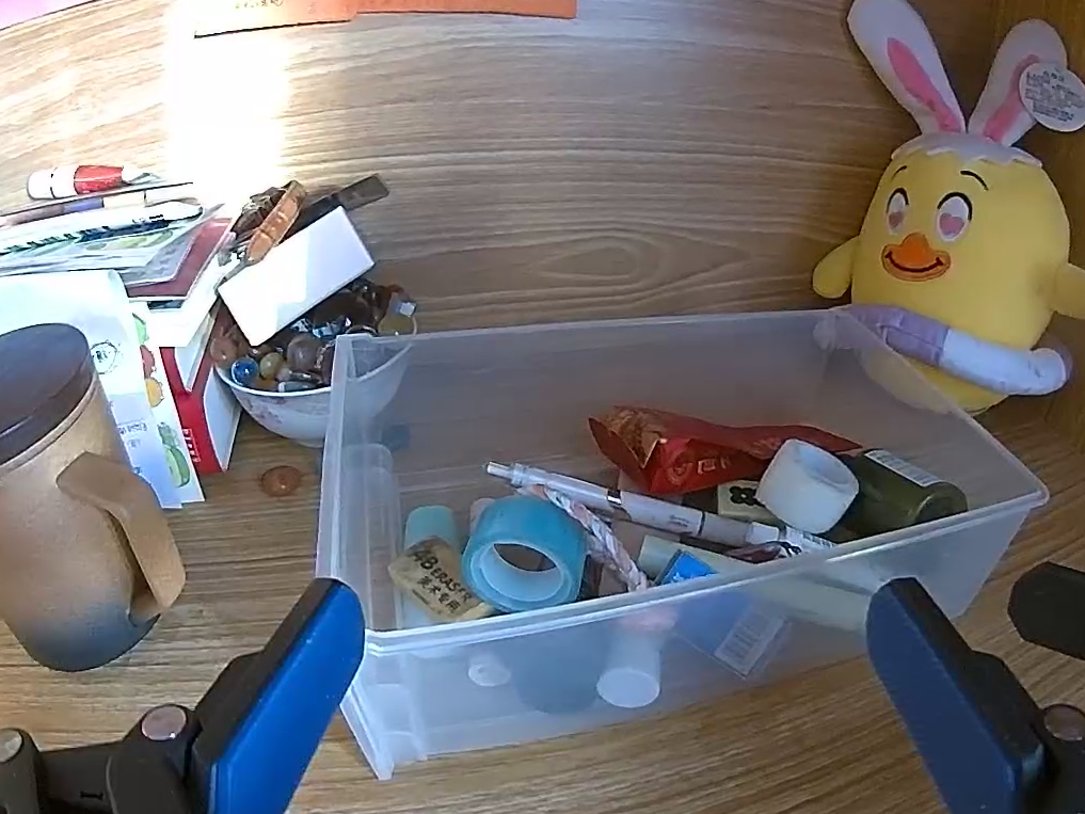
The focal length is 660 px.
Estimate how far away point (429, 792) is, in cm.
17.9
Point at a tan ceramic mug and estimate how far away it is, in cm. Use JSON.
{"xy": [85, 599], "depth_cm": 16.9}
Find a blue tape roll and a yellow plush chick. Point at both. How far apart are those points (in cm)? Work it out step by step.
Blue tape roll: at (530, 522), depth ≈ 20.1 cm
Yellow plush chick: at (963, 237), depth ≈ 32.7 cm
Difference in the image plane ≈ 26.0 cm
Depth difference = 32.7 - 20.1 = 12.6 cm
Total distance = √(difference in the image plane² + depth difference²) = √(26.0² + 12.6²) = 28.9 cm
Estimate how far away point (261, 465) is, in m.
0.30
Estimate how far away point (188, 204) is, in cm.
22.0
